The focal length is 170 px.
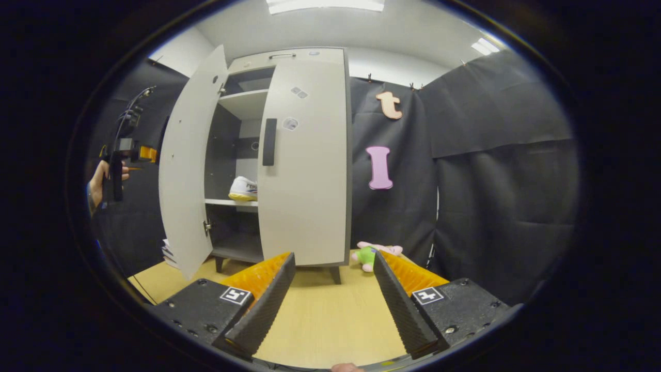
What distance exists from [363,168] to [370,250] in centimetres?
53.2

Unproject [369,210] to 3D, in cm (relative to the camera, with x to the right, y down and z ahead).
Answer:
(22.8, 14.0, 97.6)

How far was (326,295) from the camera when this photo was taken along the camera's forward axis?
428mm

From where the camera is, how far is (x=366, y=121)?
3.162 ft

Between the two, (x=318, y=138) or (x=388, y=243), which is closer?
(x=318, y=138)

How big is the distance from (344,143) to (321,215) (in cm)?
24.8

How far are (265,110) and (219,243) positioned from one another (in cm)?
57.4

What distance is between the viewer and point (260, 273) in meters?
0.10

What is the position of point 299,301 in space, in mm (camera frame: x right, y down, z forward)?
(-96, 381, 383)

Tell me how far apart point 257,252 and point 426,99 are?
1.50 metres

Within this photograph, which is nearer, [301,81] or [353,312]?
[353,312]

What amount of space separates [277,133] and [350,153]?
0.22 metres

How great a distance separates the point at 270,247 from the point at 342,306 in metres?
0.30

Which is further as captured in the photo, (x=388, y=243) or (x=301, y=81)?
(x=388, y=243)

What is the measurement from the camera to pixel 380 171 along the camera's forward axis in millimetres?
955

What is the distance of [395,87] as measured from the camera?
1005 mm

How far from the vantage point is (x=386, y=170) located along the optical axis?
3.135 feet

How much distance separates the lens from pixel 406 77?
1.01m

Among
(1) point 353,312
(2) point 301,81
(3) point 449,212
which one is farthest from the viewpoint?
(3) point 449,212

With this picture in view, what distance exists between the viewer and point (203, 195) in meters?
0.44

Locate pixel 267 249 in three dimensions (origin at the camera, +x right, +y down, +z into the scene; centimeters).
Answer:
(-19.5, 20.3, 44.5)

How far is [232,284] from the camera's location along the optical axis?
7.7 centimetres

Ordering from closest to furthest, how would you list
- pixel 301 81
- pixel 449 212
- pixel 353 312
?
pixel 353 312 < pixel 301 81 < pixel 449 212
